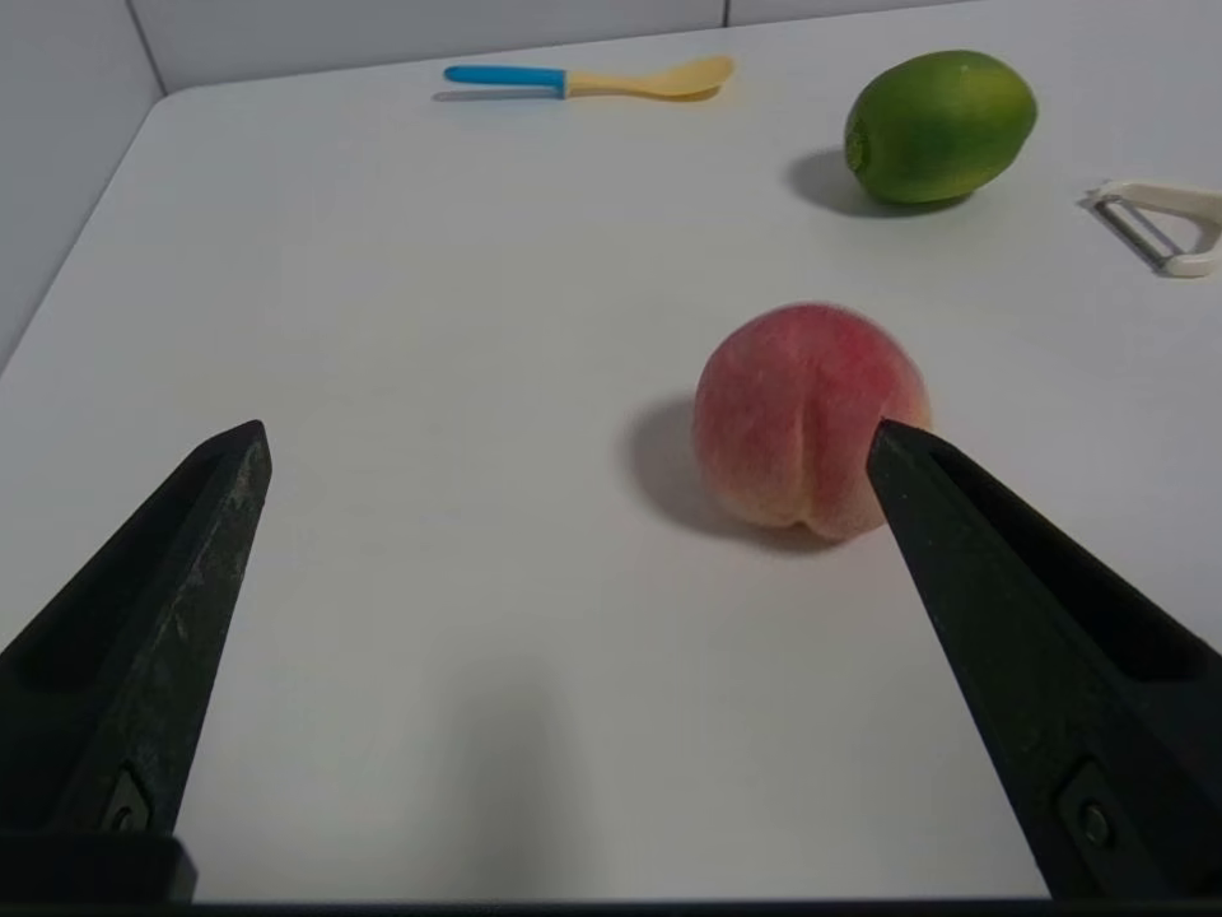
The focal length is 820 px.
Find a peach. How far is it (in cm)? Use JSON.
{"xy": [803, 413], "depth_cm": 23.5}
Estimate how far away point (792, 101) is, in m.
0.474
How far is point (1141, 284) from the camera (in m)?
0.343
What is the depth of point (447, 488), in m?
0.307
